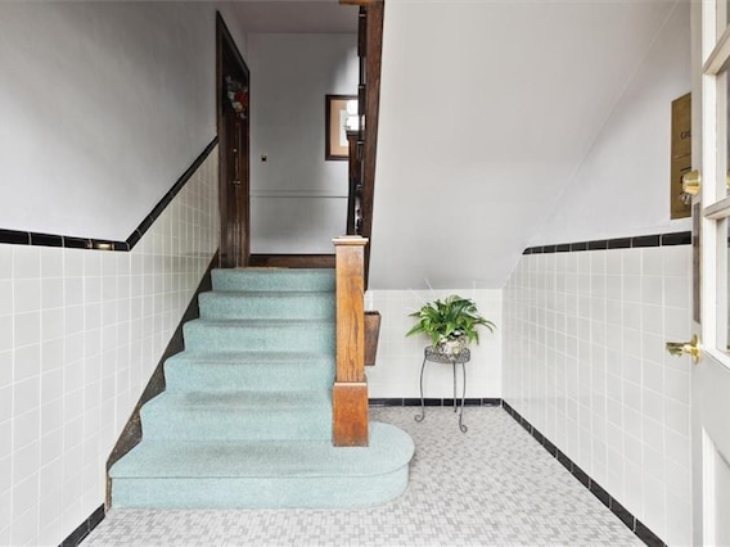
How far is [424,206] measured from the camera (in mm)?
2118

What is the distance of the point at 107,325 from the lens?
154 cm

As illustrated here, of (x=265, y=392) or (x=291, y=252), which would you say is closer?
(x=265, y=392)

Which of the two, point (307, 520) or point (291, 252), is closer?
point (307, 520)

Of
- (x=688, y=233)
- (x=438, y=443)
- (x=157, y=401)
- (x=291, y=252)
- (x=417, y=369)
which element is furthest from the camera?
(x=291, y=252)

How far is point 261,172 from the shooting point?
3972 millimetres

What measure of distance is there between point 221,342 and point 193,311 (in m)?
0.34

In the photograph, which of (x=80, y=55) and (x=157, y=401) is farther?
(x=157, y=401)

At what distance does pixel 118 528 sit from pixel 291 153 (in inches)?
131

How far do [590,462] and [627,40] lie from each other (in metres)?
1.69

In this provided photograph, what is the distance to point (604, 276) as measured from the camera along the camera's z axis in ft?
5.67

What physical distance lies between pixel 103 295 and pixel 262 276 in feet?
4.12

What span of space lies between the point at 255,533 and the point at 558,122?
1989mm

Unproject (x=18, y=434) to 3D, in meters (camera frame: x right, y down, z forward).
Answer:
(-1.00, 0.47, 1.12)

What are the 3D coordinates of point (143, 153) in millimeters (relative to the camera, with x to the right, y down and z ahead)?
(-1046, -566, 1854)

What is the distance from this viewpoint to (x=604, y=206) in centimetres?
175

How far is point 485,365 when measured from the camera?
115 inches

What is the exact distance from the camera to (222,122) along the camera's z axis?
3.15 metres

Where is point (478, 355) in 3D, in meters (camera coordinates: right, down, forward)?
(0.81, 0.58, 2.91)

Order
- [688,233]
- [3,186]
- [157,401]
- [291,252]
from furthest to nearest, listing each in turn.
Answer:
[291,252] → [157,401] → [688,233] → [3,186]

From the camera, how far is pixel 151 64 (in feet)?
6.32

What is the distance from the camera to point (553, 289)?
2.15 m

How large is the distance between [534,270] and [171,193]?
2086 millimetres
